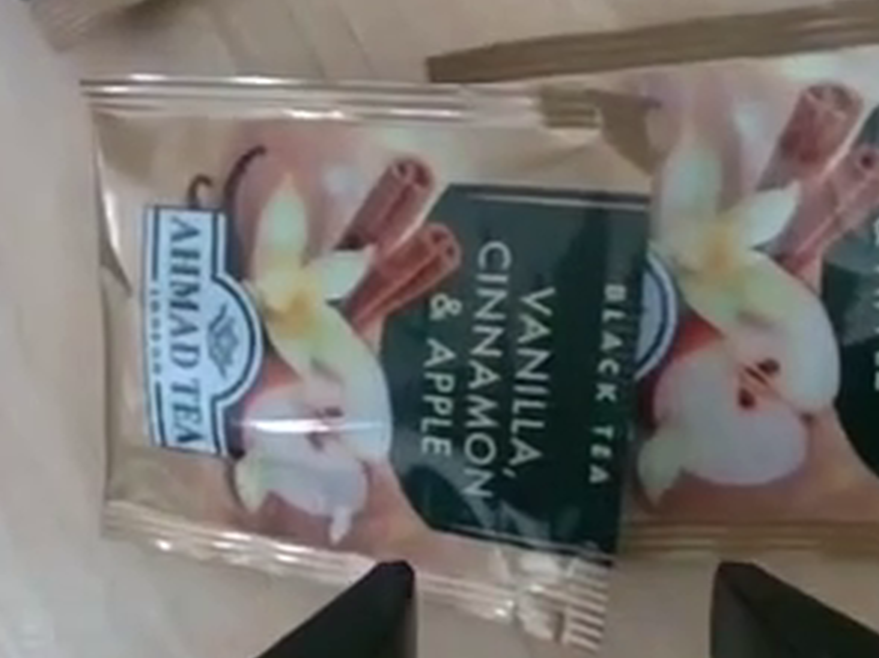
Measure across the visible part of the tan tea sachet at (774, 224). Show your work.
Actual size: about 6.3 cm
Opposite edges: (764, 547), (782, 12)
Size in pixels = sqrt((782 - 764)^2 + (547 - 12)^2) = 535 px
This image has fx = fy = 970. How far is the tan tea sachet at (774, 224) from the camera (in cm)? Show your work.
Depth = focal length * actual size / size in pixels = 970 * 6.3 / 535 = 11.4 cm
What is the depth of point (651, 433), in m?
0.120
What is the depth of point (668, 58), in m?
0.113
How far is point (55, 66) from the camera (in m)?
0.131
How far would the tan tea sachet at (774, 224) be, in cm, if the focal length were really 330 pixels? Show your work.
Depth = focal length * actual size / size in pixels = 330 * 6.3 / 535 = 3.9 cm
